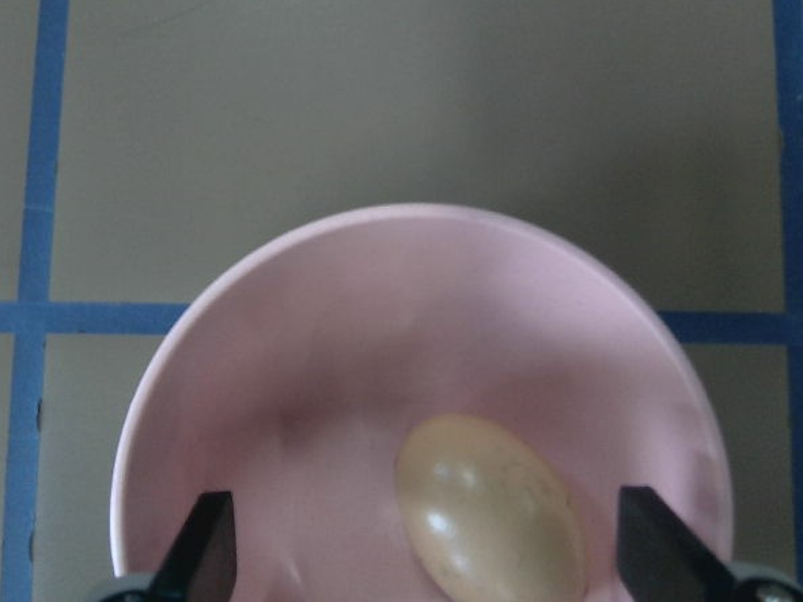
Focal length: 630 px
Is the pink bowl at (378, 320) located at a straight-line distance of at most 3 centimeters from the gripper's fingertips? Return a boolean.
false

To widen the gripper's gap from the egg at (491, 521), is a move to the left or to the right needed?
left

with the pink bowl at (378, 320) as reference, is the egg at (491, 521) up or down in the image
down

